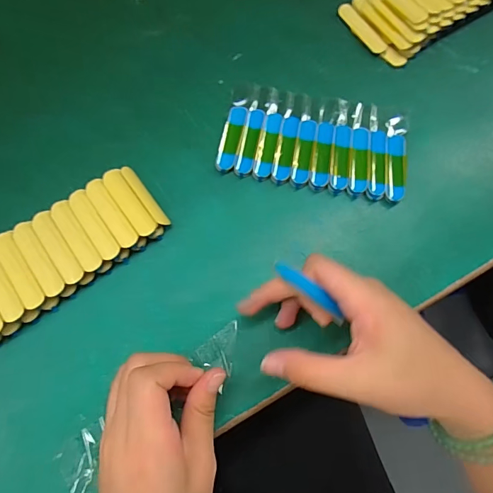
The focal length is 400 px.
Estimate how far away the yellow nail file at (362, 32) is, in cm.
37.7
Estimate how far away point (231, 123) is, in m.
0.341
